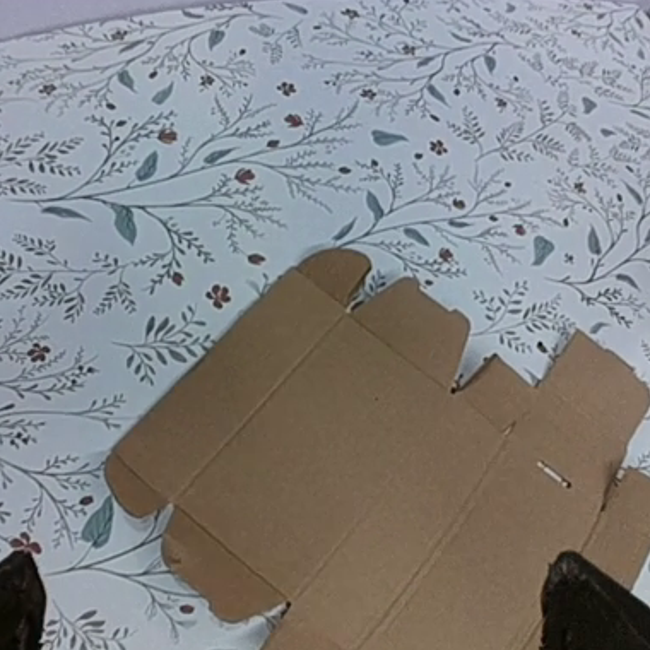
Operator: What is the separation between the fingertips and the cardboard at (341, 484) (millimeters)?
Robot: 261 mm from the fingertips.
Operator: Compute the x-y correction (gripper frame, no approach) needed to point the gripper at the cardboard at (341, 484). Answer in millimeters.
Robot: The gripper should go 29 mm to the right and 163 mm down.
